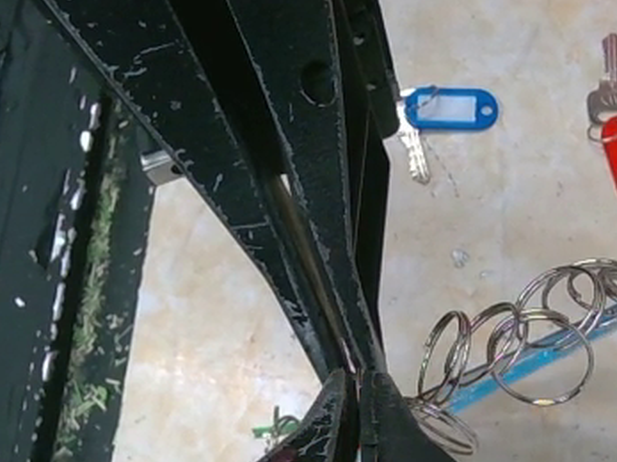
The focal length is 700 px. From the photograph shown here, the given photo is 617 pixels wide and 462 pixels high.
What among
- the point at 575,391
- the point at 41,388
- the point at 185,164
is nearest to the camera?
the point at 185,164

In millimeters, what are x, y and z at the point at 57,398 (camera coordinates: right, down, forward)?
(-132, 89, 375)

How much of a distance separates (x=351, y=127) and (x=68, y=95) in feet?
0.947

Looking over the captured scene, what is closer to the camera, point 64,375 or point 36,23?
point 64,375

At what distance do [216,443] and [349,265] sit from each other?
0.208 metres

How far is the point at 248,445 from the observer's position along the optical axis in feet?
1.095

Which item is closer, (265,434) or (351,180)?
(351,180)

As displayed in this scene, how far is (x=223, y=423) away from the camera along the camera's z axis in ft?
1.115

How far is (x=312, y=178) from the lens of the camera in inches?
6.10

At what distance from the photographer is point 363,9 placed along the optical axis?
0.581ft

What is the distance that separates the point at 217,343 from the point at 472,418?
131 mm

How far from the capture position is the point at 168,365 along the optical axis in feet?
1.166

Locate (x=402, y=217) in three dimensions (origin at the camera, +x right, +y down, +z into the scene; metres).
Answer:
(0.048, -0.006, 0.351)

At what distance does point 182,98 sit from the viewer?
149 millimetres

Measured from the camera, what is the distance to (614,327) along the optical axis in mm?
310

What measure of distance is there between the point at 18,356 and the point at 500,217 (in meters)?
0.258

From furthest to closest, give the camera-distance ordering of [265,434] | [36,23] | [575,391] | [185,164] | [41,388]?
[36,23] → [41,388] → [265,434] → [575,391] → [185,164]

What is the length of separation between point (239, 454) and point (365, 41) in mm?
223

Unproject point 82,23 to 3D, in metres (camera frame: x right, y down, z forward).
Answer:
(-0.042, -0.038, 0.139)

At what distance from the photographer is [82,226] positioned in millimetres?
396

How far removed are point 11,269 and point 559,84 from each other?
1.000 feet

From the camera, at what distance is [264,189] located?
0.523 feet

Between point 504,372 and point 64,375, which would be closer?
point 504,372
